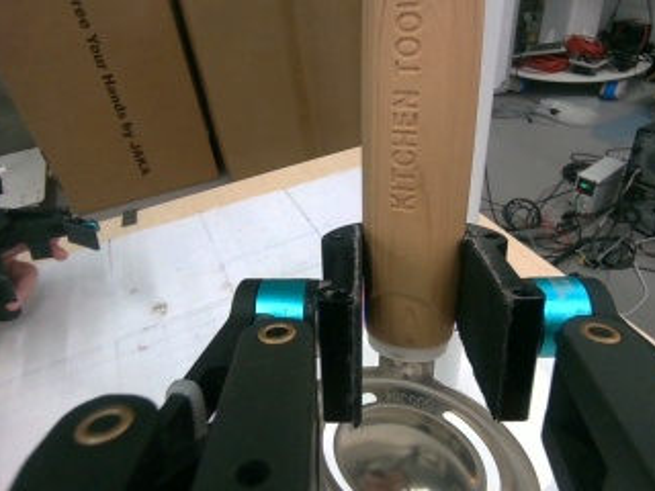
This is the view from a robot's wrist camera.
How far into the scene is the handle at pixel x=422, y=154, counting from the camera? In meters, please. I'd say 0.09 m.
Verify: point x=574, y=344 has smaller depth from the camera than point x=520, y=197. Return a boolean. True
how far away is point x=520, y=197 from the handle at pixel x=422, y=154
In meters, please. Around 1.86 m, point to point.
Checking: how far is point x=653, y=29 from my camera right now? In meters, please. It's 2.66 m away.
